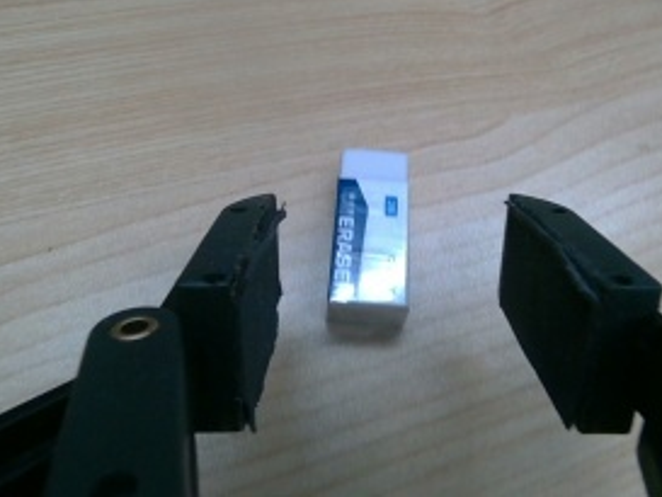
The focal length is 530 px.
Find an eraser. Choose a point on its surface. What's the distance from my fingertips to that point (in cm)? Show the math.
Where the fingertips would meet: at (384, 241), depth ≈ 11.4 cm
Eraser: at (369, 236), depth ≈ 11.9 cm
Ahead = object depth − fingertip depth = 11.9 − 11.4 = 0.5 cm
Right of the fingertips ≈ -0.3 cm
Down from the fingertips ≈ -0.1 cm
Straight-line distance = √(ahead² + right² + down²) = √(0.5² + (-0.3)² + (-0.1)²) = 0.6 cm
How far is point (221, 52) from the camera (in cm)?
16.7
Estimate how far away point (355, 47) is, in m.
0.172
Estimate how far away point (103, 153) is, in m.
0.143
